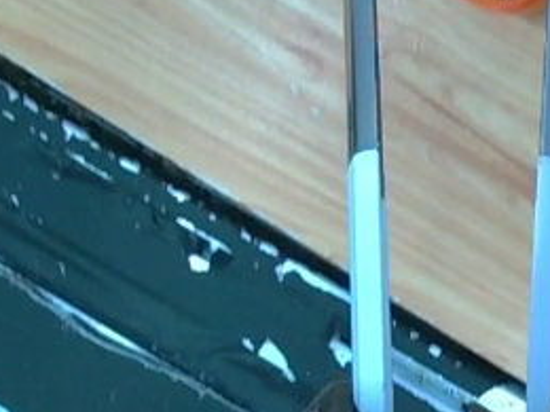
From the lens, the surface at (273, 227) is about 34.2 cm away.
The 3D distance between the surface at (273, 227) and the surface at (134, 81) comes to 7.0 cm.
The surface at (134, 81) sits 34.7 cm from the camera.
